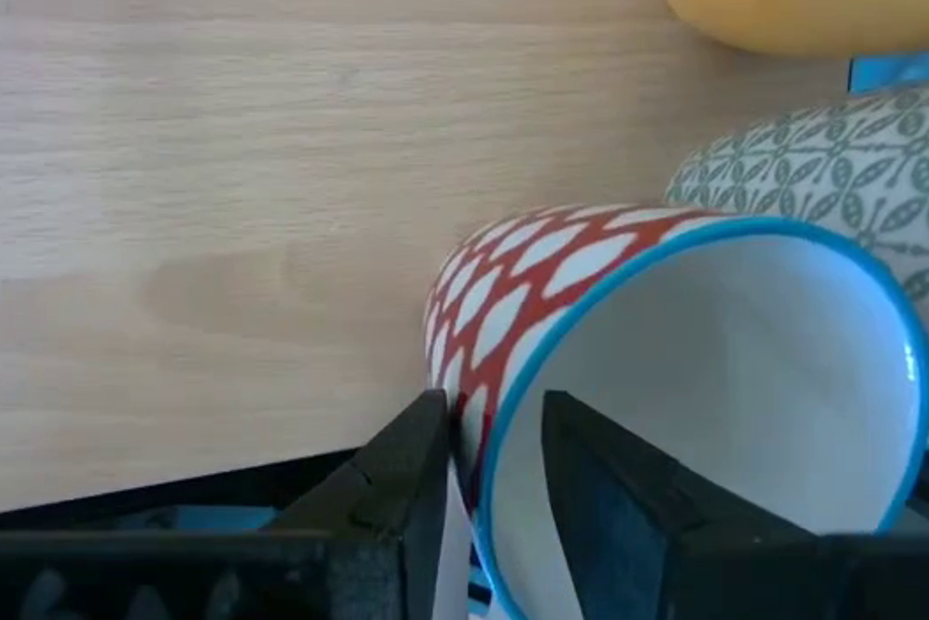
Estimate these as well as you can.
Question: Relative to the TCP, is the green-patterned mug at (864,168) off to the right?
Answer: Yes

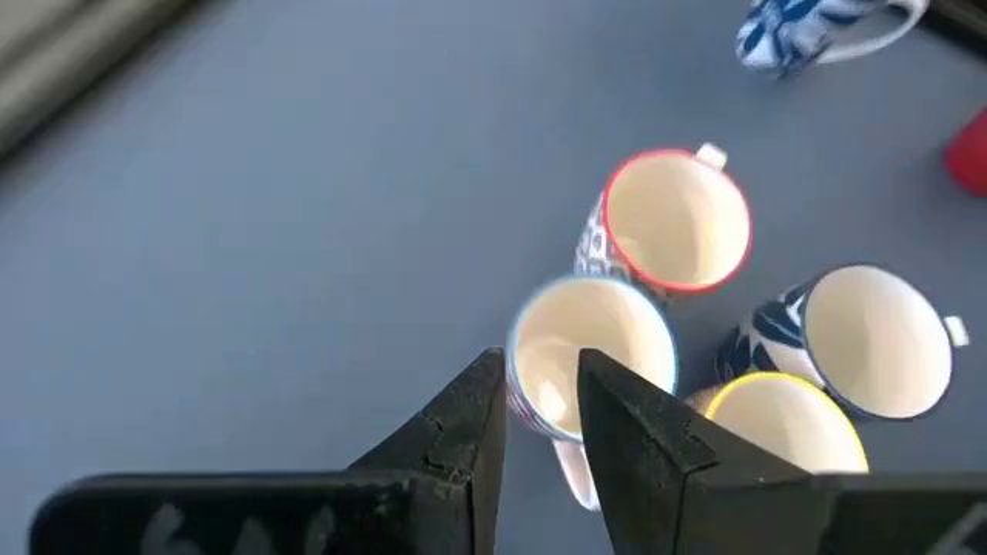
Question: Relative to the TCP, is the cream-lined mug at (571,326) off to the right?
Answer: Yes

